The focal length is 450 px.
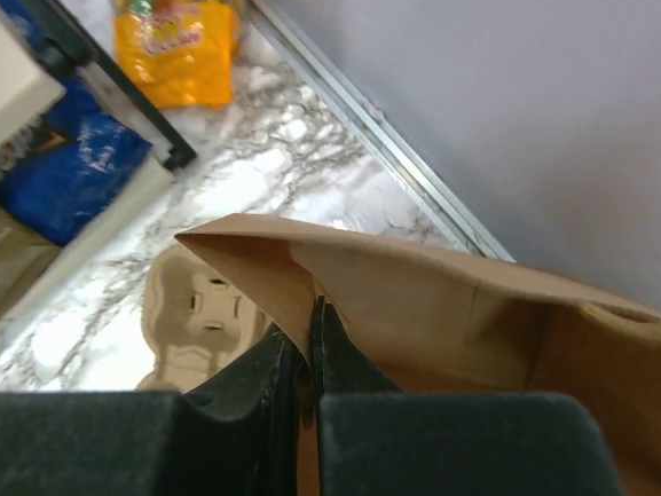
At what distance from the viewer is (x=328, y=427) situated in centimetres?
3.2

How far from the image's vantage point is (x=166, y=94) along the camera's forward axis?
470mm

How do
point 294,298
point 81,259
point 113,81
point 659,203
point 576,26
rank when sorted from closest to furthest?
point 294,298
point 576,26
point 659,203
point 113,81
point 81,259

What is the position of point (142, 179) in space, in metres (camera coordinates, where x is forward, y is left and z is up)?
(0.451, 0.189, 0.069)

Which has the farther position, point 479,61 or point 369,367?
point 479,61

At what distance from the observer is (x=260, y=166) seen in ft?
1.608

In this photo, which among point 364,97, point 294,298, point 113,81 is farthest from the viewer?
point 364,97

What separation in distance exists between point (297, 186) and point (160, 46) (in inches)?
7.62

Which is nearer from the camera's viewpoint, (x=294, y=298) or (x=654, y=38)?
(x=294, y=298)

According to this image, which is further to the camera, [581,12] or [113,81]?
[113,81]

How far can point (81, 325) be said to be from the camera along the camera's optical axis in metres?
0.474

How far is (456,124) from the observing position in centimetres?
41.3

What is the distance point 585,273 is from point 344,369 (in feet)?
1.298

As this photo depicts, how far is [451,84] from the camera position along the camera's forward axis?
1.231 ft

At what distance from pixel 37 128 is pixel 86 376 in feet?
0.829

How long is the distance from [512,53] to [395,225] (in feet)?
0.716

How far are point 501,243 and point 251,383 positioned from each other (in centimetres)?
46.4

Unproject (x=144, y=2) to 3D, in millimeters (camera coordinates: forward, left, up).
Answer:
(442, 184, 243)

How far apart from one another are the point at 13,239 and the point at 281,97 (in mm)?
304

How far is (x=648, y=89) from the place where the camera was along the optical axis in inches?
9.13

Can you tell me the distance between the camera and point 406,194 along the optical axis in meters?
0.487

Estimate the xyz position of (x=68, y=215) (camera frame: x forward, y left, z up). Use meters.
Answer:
(0.426, 0.251, 0.031)

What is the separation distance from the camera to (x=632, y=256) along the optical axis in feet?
1.109
